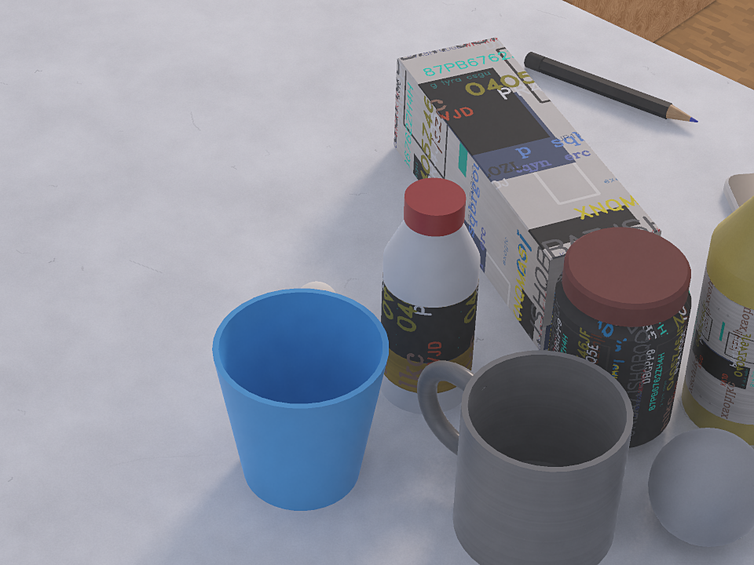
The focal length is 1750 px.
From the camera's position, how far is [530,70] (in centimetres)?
115.9

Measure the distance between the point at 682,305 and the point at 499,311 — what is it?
15.0cm

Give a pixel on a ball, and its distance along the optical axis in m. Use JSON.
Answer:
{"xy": [704, 487], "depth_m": 0.812}

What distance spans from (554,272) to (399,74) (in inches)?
7.76

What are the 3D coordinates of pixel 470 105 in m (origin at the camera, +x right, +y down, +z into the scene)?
(0.054, -0.102, 1.011)

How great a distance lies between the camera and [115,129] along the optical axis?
1.098 metres

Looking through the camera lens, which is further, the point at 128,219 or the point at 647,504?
the point at 128,219

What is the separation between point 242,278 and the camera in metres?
0.992

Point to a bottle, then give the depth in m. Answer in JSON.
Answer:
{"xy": [429, 292], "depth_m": 0.858}

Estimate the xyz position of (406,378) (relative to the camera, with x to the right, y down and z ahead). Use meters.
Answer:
(0.015, 0.049, 0.900)

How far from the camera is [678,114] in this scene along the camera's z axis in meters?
1.111

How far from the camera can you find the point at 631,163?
1.083 metres

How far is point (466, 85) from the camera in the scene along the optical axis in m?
1.026

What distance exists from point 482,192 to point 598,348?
157mm

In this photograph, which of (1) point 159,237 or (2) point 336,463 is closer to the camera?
(2) point 336,463

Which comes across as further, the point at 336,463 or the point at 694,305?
the point at 694,305

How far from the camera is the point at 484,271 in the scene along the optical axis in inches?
39.32

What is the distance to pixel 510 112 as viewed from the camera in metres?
1.007

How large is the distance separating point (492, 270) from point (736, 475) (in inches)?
8.78
